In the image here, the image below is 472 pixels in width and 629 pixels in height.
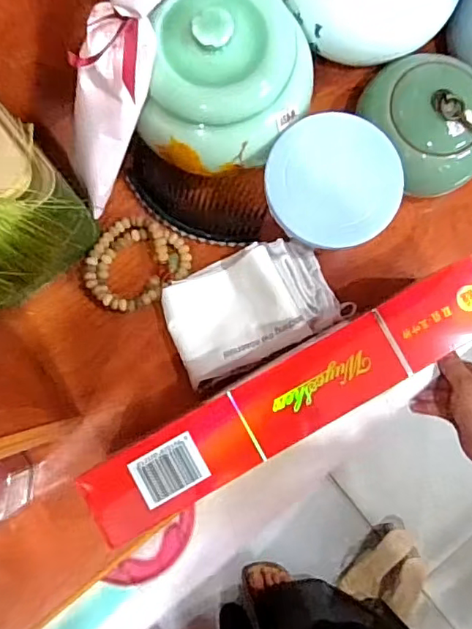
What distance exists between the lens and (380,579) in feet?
3.35

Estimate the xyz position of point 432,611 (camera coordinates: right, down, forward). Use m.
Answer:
(0.371, 0.560, 1.032)

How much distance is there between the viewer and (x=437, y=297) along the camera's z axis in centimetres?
34.4

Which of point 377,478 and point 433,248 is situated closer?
point 433,248

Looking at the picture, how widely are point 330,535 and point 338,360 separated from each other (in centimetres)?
86.7

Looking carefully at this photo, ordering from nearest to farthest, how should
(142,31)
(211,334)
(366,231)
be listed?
(142,31)
(366,231)
(211,334)

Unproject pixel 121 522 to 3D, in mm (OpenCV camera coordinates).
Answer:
(-81, 149, 398)

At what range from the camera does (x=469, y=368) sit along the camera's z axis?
50.3 cm

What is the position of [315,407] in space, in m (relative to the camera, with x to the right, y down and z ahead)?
(0.049, 0.057, 0.338)

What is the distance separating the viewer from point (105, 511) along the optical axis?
396 mm

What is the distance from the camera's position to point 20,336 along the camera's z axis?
423 mm

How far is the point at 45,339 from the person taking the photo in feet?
1.39

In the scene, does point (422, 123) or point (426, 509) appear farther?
point (426, 509)

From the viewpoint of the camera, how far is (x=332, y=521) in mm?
1101

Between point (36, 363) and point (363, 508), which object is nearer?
point (36, 363)

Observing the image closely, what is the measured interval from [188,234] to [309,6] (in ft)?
0.60

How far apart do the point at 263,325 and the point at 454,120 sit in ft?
0.65

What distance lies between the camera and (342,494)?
43.67 inches

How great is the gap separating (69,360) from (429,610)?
3.080 feet

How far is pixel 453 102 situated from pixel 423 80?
37mm

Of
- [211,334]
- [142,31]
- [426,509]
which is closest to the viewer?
[142,31]

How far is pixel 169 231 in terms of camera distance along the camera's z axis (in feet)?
1.41

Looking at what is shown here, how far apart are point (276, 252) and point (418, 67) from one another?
6.71 inches
